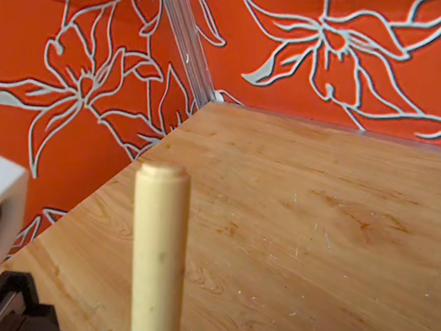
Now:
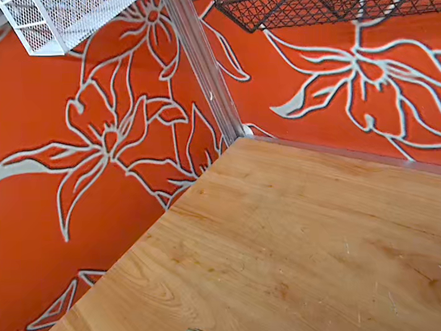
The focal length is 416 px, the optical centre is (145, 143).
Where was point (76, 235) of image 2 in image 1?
[44, 172]
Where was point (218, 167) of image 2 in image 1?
[186, 126]
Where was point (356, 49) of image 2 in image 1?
[324, 18]
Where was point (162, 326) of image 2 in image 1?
[118, 256]
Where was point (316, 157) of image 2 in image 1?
[278, 121]
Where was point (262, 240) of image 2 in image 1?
[220, 188]
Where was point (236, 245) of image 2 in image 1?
[195, 192]
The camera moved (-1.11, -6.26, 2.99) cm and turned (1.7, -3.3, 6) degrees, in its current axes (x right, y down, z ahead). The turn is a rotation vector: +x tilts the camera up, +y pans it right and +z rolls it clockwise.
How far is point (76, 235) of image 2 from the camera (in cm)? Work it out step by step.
Match in image 1: (44, 172)
Lens distortion: small, but non-square pixels can throw off triangulation
Depth ≈ 73.9 cm
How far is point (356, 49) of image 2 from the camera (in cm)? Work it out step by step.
Match in image 1: (324, 18)
Lens distortion: small, but non-square pixels can throw off triangulation
Depth ≈ 57.4 cm
